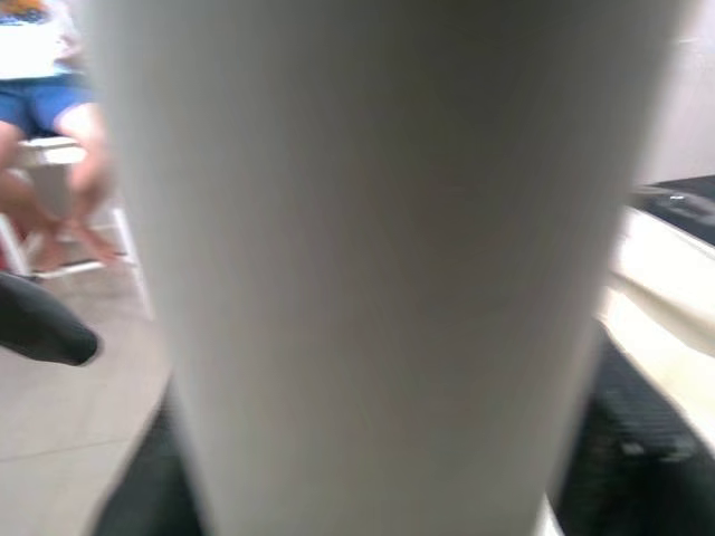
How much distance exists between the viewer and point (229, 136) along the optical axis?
0.146ft

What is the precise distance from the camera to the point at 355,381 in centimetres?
5.6

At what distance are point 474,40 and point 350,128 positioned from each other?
0.01 metres

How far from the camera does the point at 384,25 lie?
40 mm

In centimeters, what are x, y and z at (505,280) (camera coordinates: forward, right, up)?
(5.1, 1.6, -0.2)

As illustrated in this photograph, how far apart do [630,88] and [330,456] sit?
0.185ft

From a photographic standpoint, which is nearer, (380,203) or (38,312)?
(380,203)

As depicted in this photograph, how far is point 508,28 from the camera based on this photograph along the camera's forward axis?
0.134 ft

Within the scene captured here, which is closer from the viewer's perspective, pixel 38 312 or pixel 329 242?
pixel 329 242

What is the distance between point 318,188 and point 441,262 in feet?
0.05

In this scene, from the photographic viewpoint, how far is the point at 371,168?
0.148ft

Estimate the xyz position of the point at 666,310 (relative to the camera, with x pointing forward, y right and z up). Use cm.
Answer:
(31.3, 21.0, -3.0)

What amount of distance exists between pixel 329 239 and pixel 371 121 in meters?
0.01

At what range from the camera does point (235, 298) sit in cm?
5.2

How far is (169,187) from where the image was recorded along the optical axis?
0.05m

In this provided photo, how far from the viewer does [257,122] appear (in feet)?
0.14

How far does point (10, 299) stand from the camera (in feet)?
0.52

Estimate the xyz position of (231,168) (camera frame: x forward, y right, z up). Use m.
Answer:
(0.046, -0.013, 0.010)

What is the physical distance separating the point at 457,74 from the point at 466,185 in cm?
1.1
